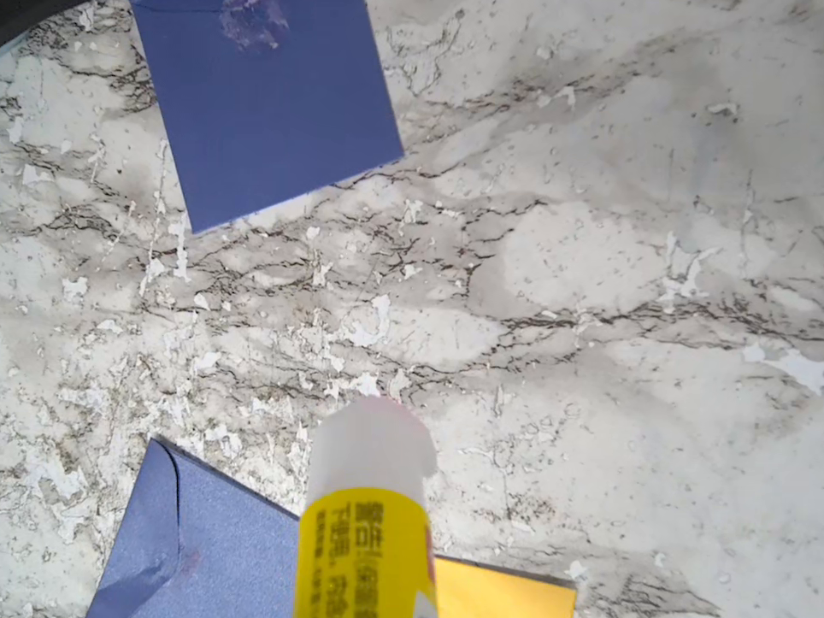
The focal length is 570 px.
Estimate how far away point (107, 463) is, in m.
0.307
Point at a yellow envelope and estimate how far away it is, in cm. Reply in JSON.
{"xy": [512, 606], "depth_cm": 26.5}
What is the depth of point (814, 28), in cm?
22.7
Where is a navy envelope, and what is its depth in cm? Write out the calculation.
Location: (250, 8)
Opposite edges: (154, 87), (371, 25)
Span in pixels = sqrt((371 - 154)**2 + (87 - 25)**2) = 226 px
Real span ~ 11.0 cm
Distance = focal length * real span / span in pixels = 570 * 11.0 / 226 = 27.7 cm
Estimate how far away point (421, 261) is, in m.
0.265
